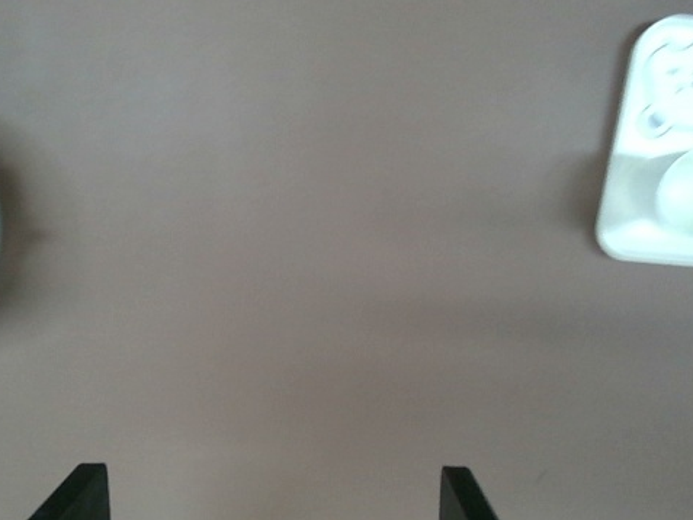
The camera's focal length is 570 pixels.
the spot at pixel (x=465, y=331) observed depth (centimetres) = 58.7
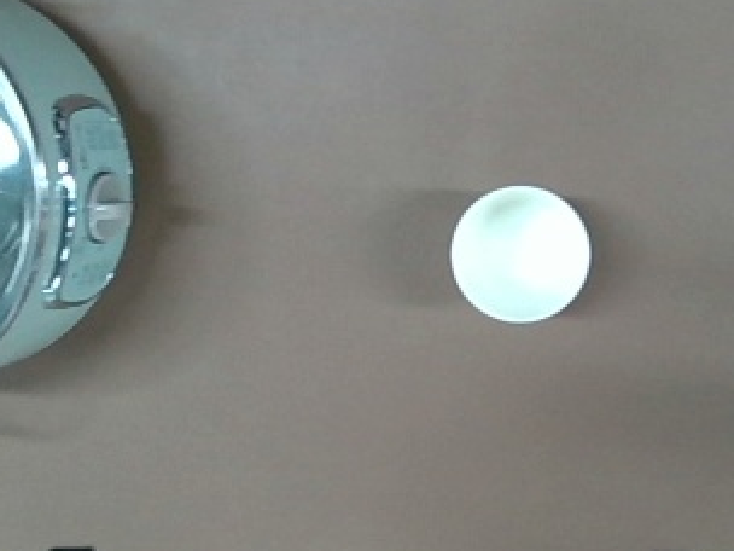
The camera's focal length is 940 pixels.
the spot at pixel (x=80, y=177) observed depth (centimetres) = 52.3
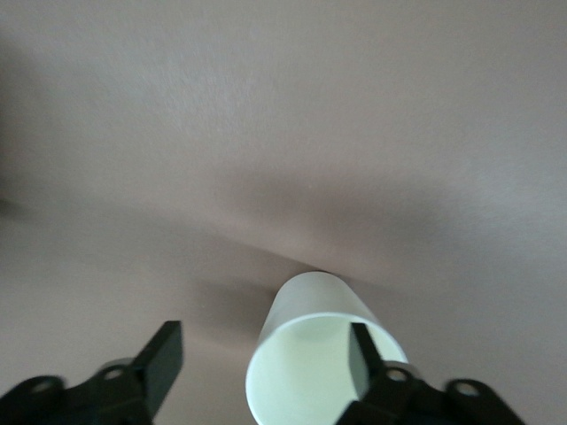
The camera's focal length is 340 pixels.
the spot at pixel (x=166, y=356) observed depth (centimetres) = 13.6
